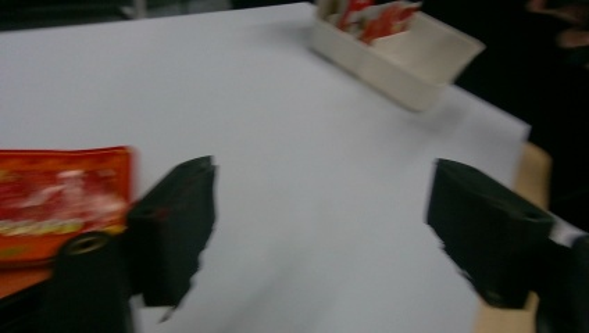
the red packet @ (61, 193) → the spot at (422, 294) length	263mm
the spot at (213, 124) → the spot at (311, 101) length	141mm
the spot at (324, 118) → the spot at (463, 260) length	298mm
